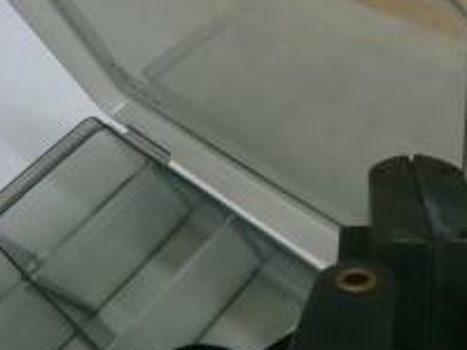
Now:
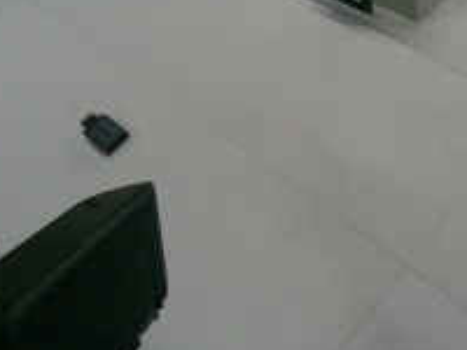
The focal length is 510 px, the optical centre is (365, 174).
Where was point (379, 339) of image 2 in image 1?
out of view
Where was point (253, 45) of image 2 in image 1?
out of view
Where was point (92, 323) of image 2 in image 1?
on the gripper
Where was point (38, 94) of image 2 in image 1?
out of view
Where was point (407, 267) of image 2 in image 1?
out of view
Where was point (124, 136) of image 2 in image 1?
out of view
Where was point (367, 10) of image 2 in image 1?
out of view
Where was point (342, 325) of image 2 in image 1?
out of view
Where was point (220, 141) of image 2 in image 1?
out of view
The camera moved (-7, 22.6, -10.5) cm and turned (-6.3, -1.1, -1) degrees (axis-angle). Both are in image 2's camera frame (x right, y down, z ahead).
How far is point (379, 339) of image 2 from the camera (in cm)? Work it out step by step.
In image 1: out of view, so can't triangulate
Depth by eye ≈ 19.1 cm
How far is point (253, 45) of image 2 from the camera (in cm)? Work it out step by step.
In image 1: out of view, so can't triangulate
Depth by eye ≈ 27.2 cm
